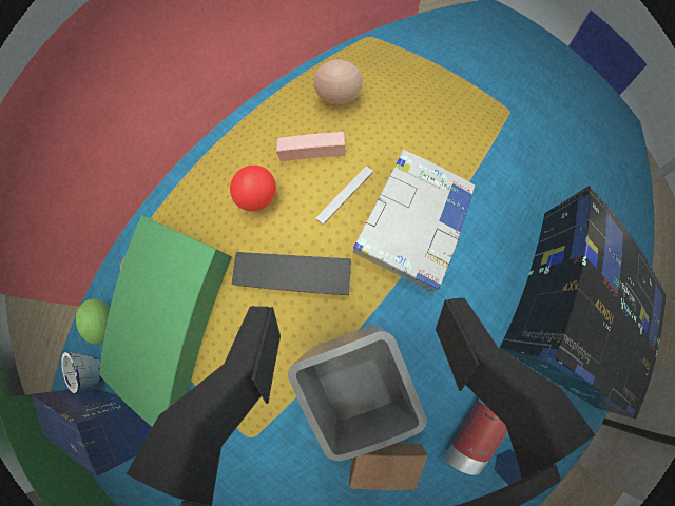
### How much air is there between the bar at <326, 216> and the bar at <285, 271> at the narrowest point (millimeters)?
32

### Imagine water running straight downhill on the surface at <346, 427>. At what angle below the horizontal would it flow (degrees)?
90

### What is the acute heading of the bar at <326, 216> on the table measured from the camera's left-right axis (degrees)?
49

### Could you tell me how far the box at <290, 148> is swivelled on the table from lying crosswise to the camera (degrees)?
2

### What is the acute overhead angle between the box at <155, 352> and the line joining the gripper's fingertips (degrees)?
68

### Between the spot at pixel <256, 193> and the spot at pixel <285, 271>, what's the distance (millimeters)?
72

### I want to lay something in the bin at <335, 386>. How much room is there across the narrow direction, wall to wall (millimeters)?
60

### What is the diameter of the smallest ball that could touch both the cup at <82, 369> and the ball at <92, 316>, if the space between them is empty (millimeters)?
36

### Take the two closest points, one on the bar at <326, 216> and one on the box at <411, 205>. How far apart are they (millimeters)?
19

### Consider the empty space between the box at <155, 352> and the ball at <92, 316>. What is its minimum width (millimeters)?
4

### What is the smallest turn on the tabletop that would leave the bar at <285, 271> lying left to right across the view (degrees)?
4

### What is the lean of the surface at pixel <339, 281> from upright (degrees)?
90

